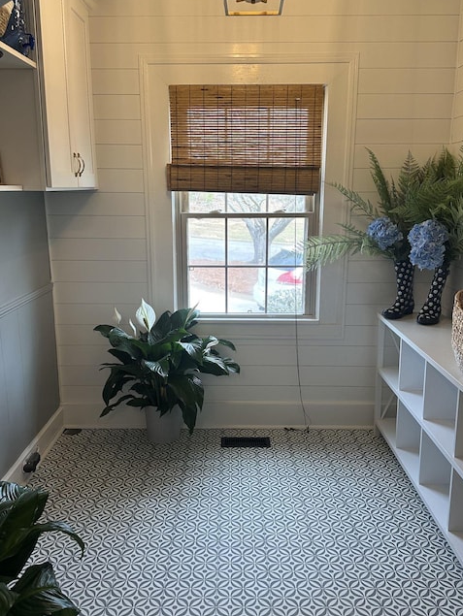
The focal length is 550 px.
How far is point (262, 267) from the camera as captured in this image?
3509mm

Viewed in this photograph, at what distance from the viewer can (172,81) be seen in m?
3.20

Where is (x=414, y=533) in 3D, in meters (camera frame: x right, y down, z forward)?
(0.85, 1.05, 2.53)

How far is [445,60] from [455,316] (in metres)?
1.75

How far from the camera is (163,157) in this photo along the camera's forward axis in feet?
10.8

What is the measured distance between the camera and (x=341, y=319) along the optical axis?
348 cm

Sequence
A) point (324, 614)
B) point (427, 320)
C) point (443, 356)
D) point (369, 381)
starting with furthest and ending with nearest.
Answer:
point (369, 381) → point (427, 320) → point (443, 356) → point (324, 614)

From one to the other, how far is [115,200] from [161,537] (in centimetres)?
195

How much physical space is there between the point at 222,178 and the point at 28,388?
165 cm

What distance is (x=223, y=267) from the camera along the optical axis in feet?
11.5

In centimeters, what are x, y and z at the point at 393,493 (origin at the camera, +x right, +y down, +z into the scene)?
(84, 97, 285)

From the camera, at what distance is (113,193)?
334 cm

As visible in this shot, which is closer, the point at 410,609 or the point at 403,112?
the point at 410,609

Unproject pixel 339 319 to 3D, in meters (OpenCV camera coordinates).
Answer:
(0.68, 0.07, 3.48)

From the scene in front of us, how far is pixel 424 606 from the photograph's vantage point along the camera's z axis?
208 centimetres

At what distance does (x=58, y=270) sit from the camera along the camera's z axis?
136 inches

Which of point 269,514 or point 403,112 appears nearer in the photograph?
point 269,514

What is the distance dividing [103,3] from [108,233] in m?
1.28

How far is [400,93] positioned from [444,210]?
881 mm

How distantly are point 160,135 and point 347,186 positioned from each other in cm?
115

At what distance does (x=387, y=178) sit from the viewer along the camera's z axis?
329 cm

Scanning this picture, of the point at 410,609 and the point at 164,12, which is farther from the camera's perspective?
the point at 164,12

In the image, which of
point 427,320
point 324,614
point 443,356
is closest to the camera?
point 324,614
